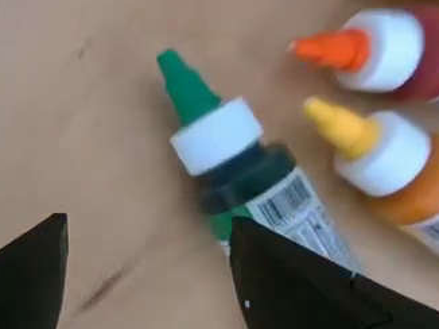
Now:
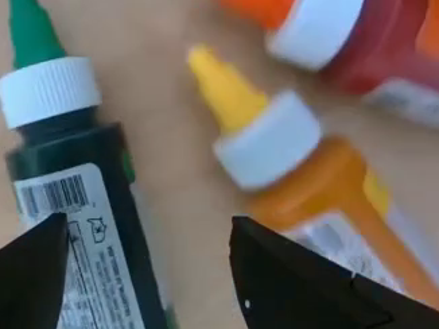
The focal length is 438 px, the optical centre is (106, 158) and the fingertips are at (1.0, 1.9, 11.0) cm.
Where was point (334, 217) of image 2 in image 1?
out of view
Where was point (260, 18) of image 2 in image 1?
[344, 65]
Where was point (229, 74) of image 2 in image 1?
[343, 112]
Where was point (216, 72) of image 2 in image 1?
[333, 113]
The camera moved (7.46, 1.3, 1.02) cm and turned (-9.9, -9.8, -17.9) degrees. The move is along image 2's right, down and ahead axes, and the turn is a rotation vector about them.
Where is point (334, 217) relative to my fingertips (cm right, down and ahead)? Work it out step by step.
In image 1: out of view, so can't triangulate
Estimated depth ≈ 10.9 cm
Right of the camera = (x - centre x) · depth / focal length = (334 - 106) · 10.9 / 438 = 5.7 cm
Down from the camera = (y - centre y) · depth / focal length = (217 - 158) · 10.9 / 438 = 1.5 cm
Offset = (right, down, depth) - fingertips = (5.7, 1.5, 10.9) - (1.0, 1.9, 11.0) = (4.7, -0.4, -0.1) cm
Between the fingers? maybe
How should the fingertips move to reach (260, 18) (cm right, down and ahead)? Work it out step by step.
In image 1: (344, 65)
Lens distortion: small
Without the rotation = (344, 65) rotated by (9.9, 9.8, 17.9) degrees = (498, 72)
Disparity in x = 498 - 260 = 238 px
Pixels from centre = 498 - 106 = 392 px
Depth = (focal length · move right - pixels from centre · move ahead) / disparity = (438 · 7.46 - 392 · 1.02) / 238 = (3267.48 - 399.84) / 238 = 2867.64 / 238 = 12.0 cm
Right of the camera = (x - centre x) · depth / focal length = (260 - 106) · 12.0 / 438 = 4.2 cm
Down from the camera = (y - centre y) · depth / focal length = (18 - 158) · 12.0 / 438 = -3.8 cm
Offset = (right, down, depth) - fingertips = (4.2, -3.8, 12.0) - (1.0, 1.9, 11.0) = (3.2, -5.7, 1.0) cm
Between the fingers? no
